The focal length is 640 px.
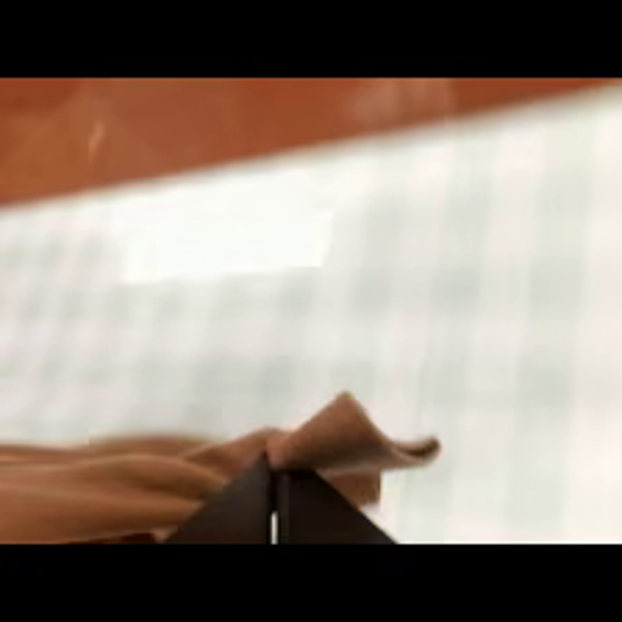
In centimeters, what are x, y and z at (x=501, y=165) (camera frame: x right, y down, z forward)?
(20.4, -16.1, 56.4)

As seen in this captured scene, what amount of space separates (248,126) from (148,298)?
8.98 inches

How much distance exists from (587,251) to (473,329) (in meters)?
0.104

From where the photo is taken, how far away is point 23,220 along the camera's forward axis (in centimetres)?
91.6

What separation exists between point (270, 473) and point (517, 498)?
343mm

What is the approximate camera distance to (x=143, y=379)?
0.681 meters

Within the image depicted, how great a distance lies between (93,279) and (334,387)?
37.3 centimetres

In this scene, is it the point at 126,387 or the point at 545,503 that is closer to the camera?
the point at 545,503

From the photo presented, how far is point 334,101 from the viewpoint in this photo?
67.4 cm

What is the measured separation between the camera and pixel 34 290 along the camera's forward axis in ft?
2.745

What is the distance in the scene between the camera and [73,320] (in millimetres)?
774

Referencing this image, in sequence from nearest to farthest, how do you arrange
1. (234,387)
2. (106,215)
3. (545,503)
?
(545,503) → (234,387) → (106,215)

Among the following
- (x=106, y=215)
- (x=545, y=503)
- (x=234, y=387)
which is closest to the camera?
(x=545, y=503)

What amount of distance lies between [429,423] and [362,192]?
247 millimetres

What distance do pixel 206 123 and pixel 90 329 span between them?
280 millimetres

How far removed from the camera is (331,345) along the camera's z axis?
1.920ft

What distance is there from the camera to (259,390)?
23.79 inches

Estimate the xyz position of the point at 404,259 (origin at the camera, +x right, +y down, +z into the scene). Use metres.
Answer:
(0.122, -0.081, 0.582)

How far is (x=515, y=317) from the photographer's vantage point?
1.681 ft

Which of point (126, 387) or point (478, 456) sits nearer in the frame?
point (478, 456)

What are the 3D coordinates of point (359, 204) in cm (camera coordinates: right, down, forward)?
(8.7, -14.2, 62.7)

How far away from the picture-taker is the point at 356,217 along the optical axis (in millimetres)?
624
